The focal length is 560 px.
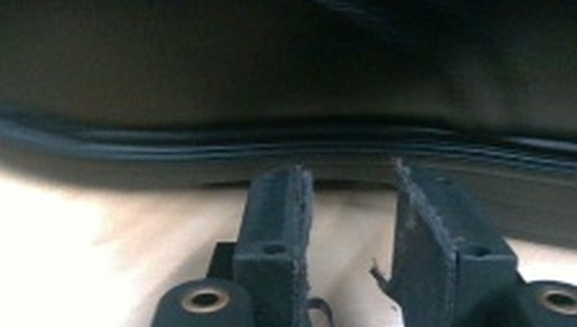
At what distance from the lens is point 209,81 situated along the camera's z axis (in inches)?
4.76

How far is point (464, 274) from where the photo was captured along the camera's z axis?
74mm

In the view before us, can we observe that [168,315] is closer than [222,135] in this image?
Yes

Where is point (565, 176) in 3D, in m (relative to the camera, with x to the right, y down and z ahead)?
(0.061, 0.003, 0.121)

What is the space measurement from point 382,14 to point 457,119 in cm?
2.9

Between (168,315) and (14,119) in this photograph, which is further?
(14,119)

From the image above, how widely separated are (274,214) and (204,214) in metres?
0.062

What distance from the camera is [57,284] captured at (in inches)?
5.16

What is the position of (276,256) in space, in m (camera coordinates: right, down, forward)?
(-0.002, 0.013, 0.075)

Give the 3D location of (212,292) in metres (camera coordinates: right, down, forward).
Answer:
(-0.010, 0.017, 0.072)

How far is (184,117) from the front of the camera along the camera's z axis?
0.426ft

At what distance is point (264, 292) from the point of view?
2.96 inches

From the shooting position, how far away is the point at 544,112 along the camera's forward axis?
113 mm

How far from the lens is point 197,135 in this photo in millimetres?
133

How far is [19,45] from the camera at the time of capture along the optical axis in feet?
0.401

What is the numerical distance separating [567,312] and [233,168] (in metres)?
0.084

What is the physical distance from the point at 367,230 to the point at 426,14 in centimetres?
5.7

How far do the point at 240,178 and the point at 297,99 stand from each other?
28 millimetres

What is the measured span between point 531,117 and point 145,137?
0.286ft

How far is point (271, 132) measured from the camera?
129 mm
